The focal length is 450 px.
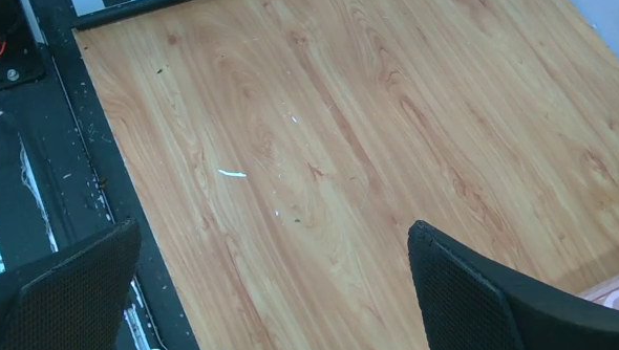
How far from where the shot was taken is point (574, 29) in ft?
2.267

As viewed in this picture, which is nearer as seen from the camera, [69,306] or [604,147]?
[69,306]

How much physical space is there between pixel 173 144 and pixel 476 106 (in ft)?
1.318

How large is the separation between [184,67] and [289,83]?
13.8cm

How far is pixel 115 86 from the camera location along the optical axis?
21.91 inches

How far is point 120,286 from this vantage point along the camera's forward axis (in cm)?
13.2

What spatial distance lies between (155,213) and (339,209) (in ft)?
0.697

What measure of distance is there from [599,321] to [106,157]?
0.538 metres

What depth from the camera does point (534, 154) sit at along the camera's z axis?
0.602m

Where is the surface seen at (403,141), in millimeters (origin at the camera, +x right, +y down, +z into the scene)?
(119, -42, 582)

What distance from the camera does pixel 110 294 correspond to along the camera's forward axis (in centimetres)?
12.4

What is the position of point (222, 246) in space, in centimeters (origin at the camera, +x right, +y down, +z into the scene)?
(-9.8, 8.1, 50.4)

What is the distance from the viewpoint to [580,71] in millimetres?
662

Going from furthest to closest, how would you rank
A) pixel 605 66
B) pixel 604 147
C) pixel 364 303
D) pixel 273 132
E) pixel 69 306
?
pixel 605 66
pixel 604 147
pixel 273 132
pixel 364 303
pixel 69 306

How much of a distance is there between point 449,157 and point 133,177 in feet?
1.279

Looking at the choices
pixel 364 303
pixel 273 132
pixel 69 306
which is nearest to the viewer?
pixel 69 306

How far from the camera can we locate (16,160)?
503mm

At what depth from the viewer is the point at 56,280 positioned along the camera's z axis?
9.5cm

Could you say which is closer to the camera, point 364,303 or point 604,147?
point 364,303

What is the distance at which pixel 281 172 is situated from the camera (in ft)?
1.790

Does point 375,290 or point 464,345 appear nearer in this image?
point 464,345

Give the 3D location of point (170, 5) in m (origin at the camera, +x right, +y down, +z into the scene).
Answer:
(-0.192, -0.233, 0.611)

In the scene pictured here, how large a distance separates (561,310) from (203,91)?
0.540m
